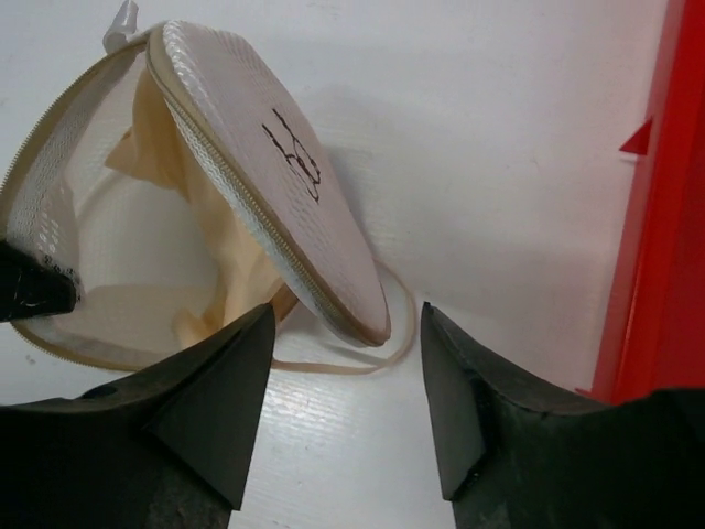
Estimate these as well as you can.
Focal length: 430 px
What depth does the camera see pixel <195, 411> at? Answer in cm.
8.2 centimeters.
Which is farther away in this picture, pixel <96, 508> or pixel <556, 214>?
Pixel <556, 214>.
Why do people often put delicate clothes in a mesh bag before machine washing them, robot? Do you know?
The bag keeps delicate clothes from snagging, stretching or tangling while still letting water and soap through.
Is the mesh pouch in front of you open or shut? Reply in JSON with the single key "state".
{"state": "open"}
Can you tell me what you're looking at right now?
A white mesh pouch with some peach-coloured fabric inside is on a white surface in front of my dark gripper fingers, with a red object along the right side.
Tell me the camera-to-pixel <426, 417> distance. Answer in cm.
26.2 centimeters.
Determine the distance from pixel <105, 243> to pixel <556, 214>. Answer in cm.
31.3 centimeters.
